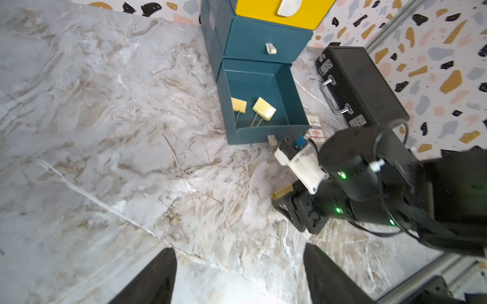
the blue storage bin near (244, 34) from gripper fingertips - 34.6 cm.
